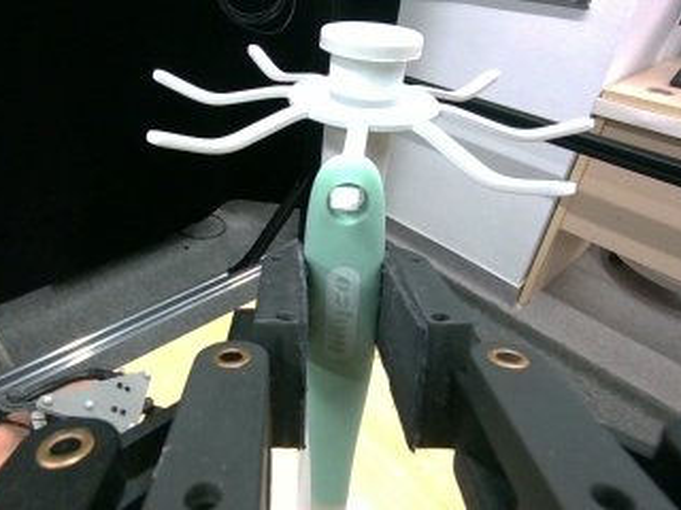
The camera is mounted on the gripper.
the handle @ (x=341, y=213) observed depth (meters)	0.095
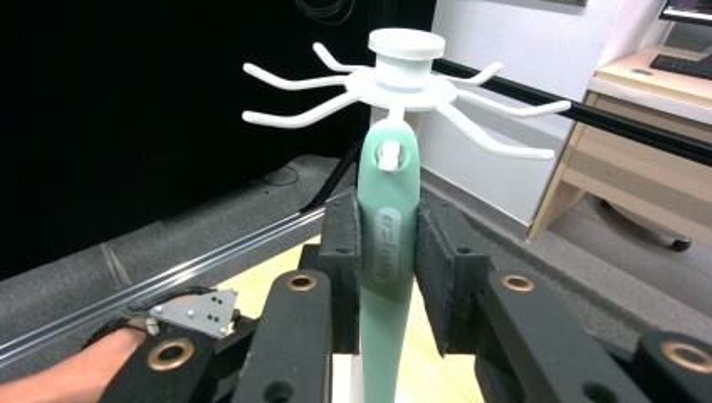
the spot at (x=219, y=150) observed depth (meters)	1.454
